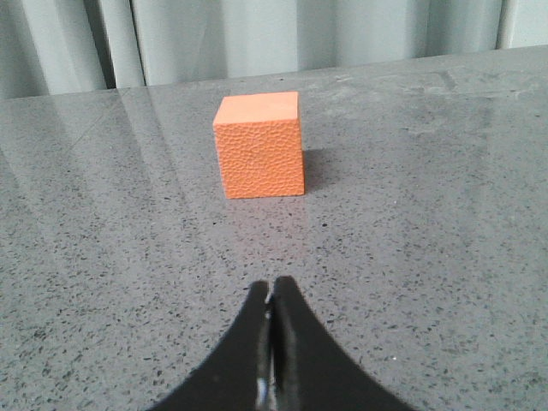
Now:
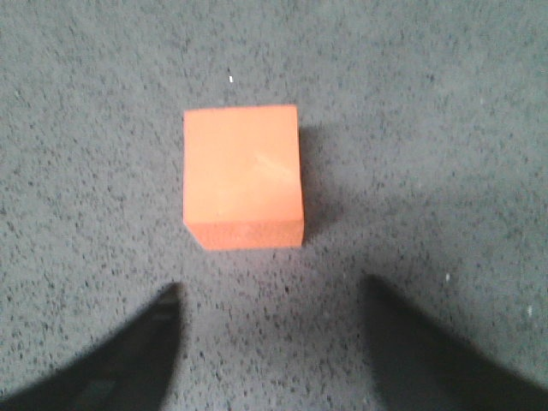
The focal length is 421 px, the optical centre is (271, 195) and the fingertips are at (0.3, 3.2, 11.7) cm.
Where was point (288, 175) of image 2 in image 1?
[289, 106]
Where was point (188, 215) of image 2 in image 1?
[217, 121]
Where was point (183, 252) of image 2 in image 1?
[208, 200]
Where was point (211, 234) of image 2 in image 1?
[231, 150]
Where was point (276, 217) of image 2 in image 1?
[278, 118]
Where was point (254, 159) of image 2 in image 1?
[267, 106]
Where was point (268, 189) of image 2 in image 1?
[274, 111]
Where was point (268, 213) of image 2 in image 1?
[273, 118]
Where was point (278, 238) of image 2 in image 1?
[284, 173]
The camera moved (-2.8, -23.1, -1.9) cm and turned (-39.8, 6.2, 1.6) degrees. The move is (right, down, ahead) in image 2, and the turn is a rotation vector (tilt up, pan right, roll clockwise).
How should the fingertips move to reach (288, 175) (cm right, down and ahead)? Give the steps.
Same point in image 1: (289, 106)
Lens distortion: small
With the camera's turn undone = (289, 106) rotated by (39.8, -6.2, -1.6) degrees = (228, -340)
Parallax in y = -340 - 175 = -515 px
Pixels from centre = -340 - 195 = -535 px
Depth = (focal length × move down - pixels from centre × move ahead) / parallax = (421 × (-23.1) - (-535) × (-1.9)) / (-515) = (-9725.1 - 1016.5) / (-515) = -10741.6 / (-515) = 20.9 cm
Right of the camera = (x - centre x) × depth / focal length = (288 - 271) × 20.9 / 421 = 0.8 cm
Down from the camera = (y - centre y) × depth / focal length = (175 - 195) × 20.9 / 421 = -1.0 cm
From the fingertips = (right, down, depth) - fingertips = (0.8, -1.0, 20.9) - (0.3, 3.2, 11.7) = (0.5, -4.2, 9.2) cm
Between the fingers? no
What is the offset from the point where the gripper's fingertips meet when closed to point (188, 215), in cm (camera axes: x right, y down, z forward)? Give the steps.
Same point in image 1: (217, 121)
Lens distortion: small
With the camera's turn undone = (217, 121) rotated by (39.8, -6.2, -1.6) degrees = (116, -309)
Parallax in y = -309 - 215 = -524 px
Pixels from centre = -309 - 195 = -504 px
Depth = (focal length × move down - pixels from centre × move ahead) / parallax = (421 × (-23.1) - (-504) × (-1.9)) / (-524) = (-9725.1 - 957.6) / (-524) = -10682.7 / (-524) = 20.4 cm
Right of the camera = (x - centre x) × depth / focal length = (188 - 271) × 20.4 / 421 = -4.0 cm
Down from the camera = (y - centre y) × depth / focal length = (215 - 195) × 20.4 / 421 = 1.0 cm
From the fingertips = (right, down, depth) - fingertips = (-4.0, 1.0, 20.4) - (0.3, 3.2, 11.7) = (-4.3, -2.2, 8.7) cm
Between the fingers? no
